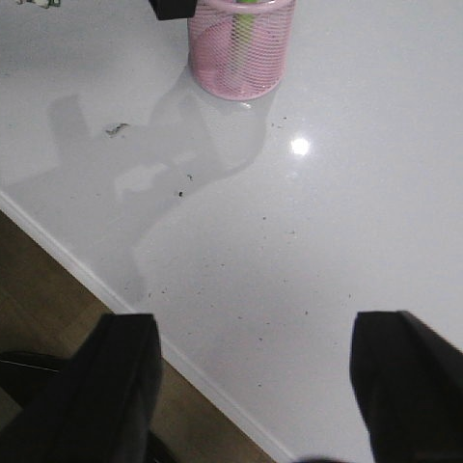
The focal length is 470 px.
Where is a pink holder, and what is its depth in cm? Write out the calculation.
Position in the image: (240, 46)
Endpoints: (189, 50), (285, 50)
Size in pixels = 285 - 189 = 96 px
Actual size ~ 7.4 cm
Depth = focal length * actual size / size in pixels = 470 * 7.4 / 96 = 36.2 cm
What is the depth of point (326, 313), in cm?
32.9
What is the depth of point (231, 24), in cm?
31.3
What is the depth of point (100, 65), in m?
0.40
